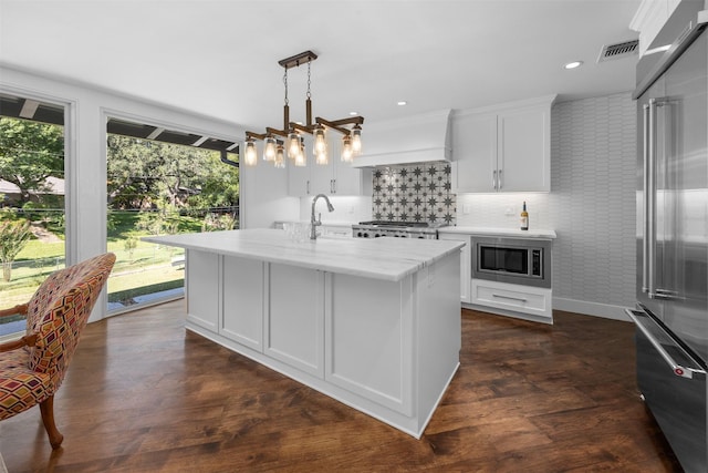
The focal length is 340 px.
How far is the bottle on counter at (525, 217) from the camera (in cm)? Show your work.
Edges: (524, 200), (524, 230)
Actual size ≈ 34.3 cm
Apparent size = 230 - 200 = 30 px
Depth = focal length * actual size / apparent size = 340 * 34.3 / 30 = 388.7 cm
